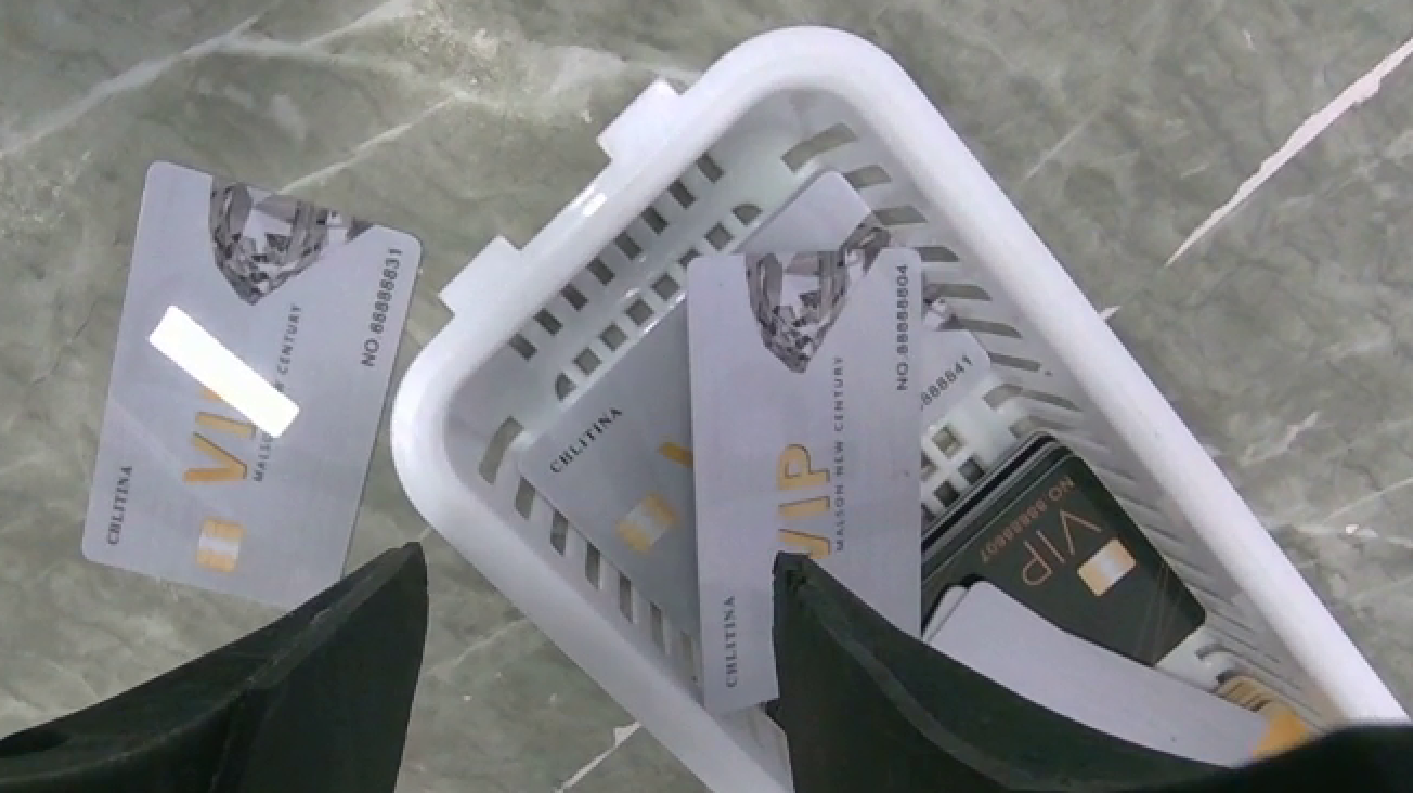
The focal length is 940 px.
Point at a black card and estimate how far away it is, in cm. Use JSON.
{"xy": [1047, 540], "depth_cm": 20.0}
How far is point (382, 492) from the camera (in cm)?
20.1
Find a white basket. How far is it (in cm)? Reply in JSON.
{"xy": [805, 107], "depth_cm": 15.8}
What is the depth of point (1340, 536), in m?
0.222
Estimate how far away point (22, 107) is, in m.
0.176
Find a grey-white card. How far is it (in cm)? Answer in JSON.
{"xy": [269, 282], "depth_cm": 18.8}
